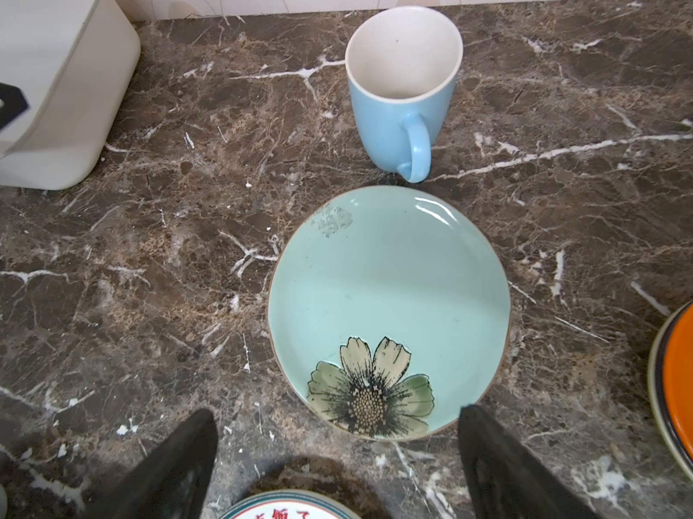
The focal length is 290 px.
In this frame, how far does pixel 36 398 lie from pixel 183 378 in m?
0.162

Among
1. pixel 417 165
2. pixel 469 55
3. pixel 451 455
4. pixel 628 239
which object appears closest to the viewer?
pixel 417 165

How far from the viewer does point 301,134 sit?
32.6 cm

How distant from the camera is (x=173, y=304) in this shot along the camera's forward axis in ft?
0.951

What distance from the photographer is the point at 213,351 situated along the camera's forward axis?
0.273 metres

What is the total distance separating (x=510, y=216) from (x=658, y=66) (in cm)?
21.0

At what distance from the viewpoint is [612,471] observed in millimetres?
213

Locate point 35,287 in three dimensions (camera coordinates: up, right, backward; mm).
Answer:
(-29, -350, -317)

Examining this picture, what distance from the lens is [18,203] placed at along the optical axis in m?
0.355

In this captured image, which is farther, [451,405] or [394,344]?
[394,344]

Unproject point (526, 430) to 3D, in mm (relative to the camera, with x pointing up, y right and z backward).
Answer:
(-123, 137, -227)

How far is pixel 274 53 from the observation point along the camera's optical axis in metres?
0.365

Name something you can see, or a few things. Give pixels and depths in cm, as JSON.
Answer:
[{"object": "teal floral plate", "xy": [389, 288], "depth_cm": 26.2}]

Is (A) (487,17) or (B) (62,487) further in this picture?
(A) (487,17)

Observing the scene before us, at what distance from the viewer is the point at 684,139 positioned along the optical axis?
0.884 feet

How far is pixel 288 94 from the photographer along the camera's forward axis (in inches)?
13.57

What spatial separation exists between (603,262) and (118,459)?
1.492ft
